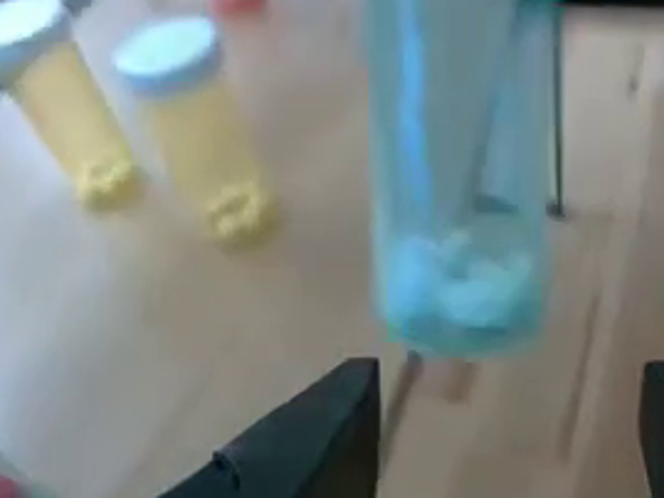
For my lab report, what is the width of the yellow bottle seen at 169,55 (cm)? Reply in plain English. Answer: The real-world width of the yellow bottle seen at 169,55 is close to 2 centimeters.
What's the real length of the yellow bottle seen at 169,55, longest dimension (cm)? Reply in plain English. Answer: Along its longest axis, the yellow bottle seen at 169,55 measures 7 centimeters.
